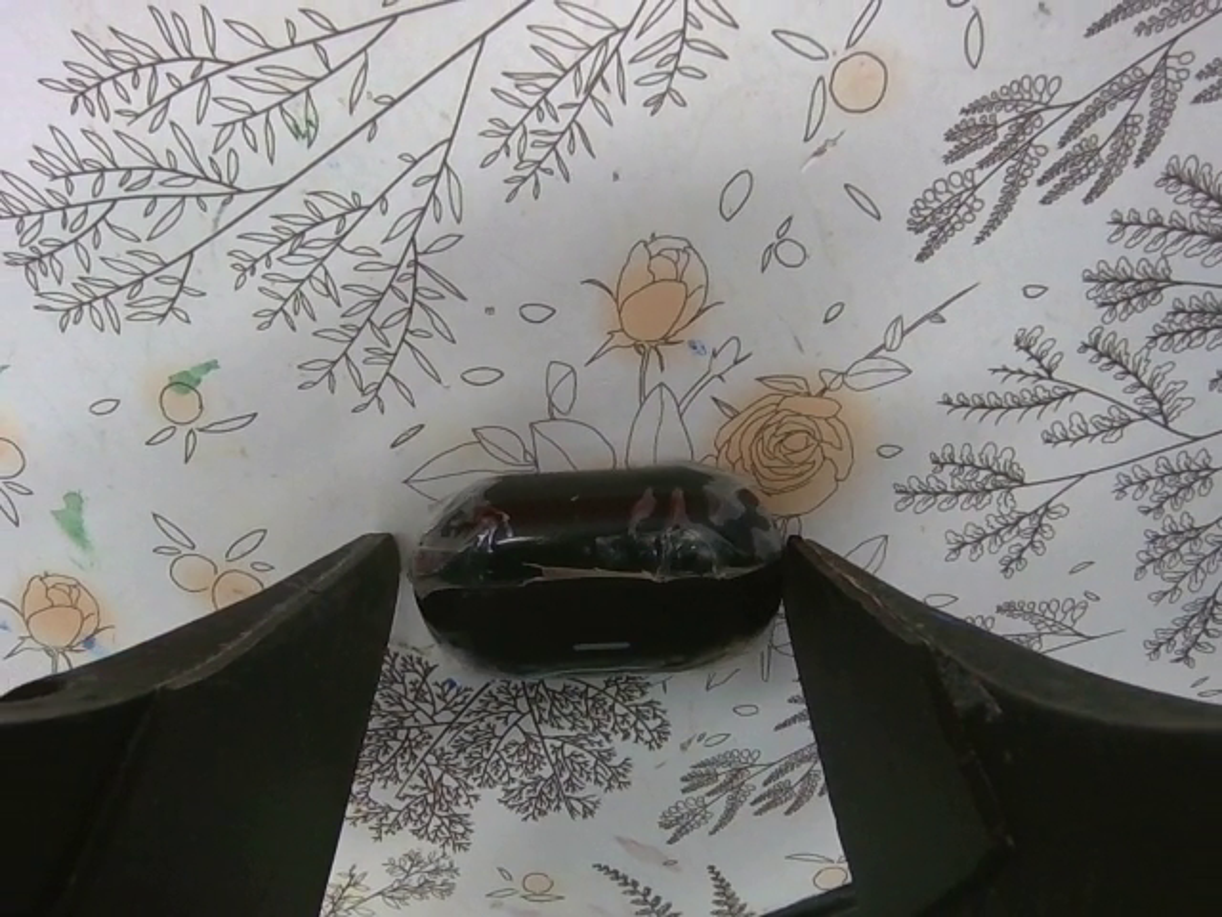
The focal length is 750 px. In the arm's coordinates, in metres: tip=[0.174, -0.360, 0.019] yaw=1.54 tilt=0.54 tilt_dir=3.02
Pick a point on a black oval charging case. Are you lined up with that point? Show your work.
Black oval charging case: at (634, 568)
Spot straight below the gripper: (589, 555)
Offset right in the image ≈ 0.008 m
Offset up in the image ≈ 0.006 m
Image right, in the arm's axes = (cos(yaw), sin(yaw)) = (cos(1.54), sin(1.54)) = (0.031, 1.000)
Image up, in the arm's axes = (-sin(yaw), cos(yaw)) = (-1.000, 0.031)
Move = offset right × image right + offset up × image up = 0.008 × (0.031, 1.000) + 0.006 × (-1.000, 0.031) = (-0.006, 0.008) m
Goal = tip + move = (0.174, -0.360) + (-0.006, 0.008) = (0.168, -0.352) m
Distance to move = √((-0.006)² + 0.008²) = 0.010 m
Lined up (within 0.02 m)? 0.010 < 0.02, so yes
